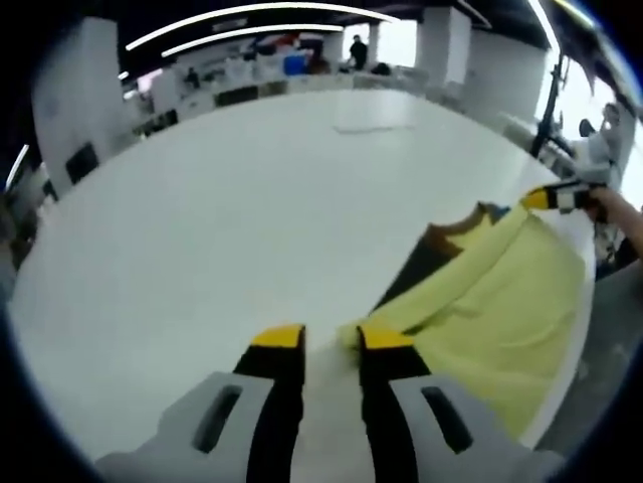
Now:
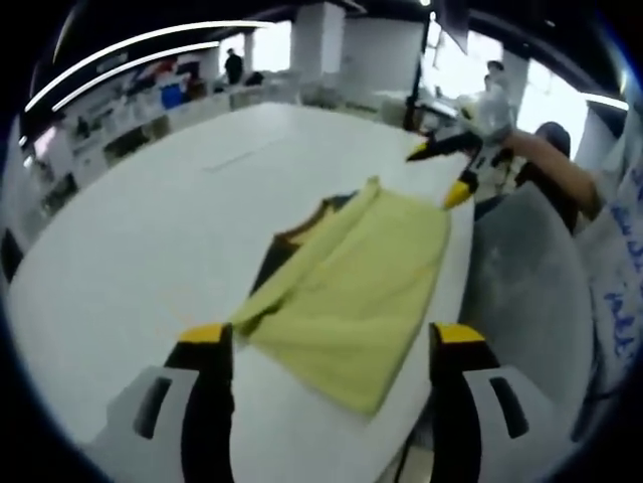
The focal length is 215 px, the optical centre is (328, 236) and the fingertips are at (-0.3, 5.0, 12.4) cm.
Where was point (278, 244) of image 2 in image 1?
[431, 239]
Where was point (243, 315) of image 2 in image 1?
[381, 325]
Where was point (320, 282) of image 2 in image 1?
[473, 307]
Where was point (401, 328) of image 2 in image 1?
[531, 391]
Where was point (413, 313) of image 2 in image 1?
[544, 376]
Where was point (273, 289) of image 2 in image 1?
[426, 300]
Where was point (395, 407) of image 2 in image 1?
out of view
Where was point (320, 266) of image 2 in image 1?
[480, 286]
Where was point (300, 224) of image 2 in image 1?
[458, 224]
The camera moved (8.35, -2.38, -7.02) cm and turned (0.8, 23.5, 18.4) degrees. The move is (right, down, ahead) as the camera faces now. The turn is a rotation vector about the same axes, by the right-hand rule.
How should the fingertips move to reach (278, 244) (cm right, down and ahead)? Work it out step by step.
Match in image 1: (431, 239)
Lens distortion: too large to triangulate
Depth ≈ 29.6 cm
Right of the camera ≈ -7.0 cm
Down from the camera ≈ 1.0 cm
From the fingertips = (right, down, depth) - fingertips = (-7.0, 1.0, 29.6) - (-0.3, 5.0, 12.4) = (-6.7, -4.0, 17.2) cm
If I closed now, would that point be between the fingertips? no
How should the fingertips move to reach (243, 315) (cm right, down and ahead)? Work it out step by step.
Match in image 1: (381, 325)
Lens distortion: too large to triangulate
Depth ≈ 21.4 cm
Right of the camera ≈ -9.5 cm
Down from the camera ≈ 8.8 cm
From the fingertips = (right, down, depth) - fingertips = (-9.5, 8.8, 21.4) - (-0.3, 5.0, 12.4) = (-9.2, 3.8, 9.0) cm
If I closed now, would that point be between the fingertips? no
